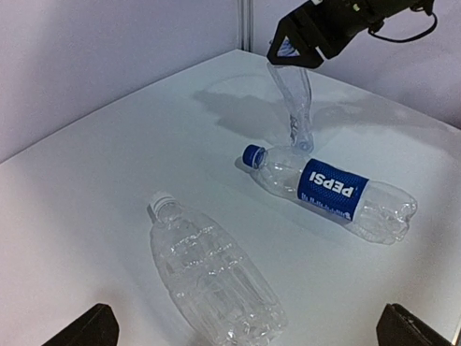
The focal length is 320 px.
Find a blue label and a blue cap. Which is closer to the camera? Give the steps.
Blue label: pixel (333, 189), depth ≈ 35.5 cm
Blue cap: pixel (253, 153), depth ≈ 43.2 cm
Depths: 35.5 < 43.2
Answer: blue label
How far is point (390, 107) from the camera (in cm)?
60.9
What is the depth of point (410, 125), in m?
0.554
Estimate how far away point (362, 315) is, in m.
0.284
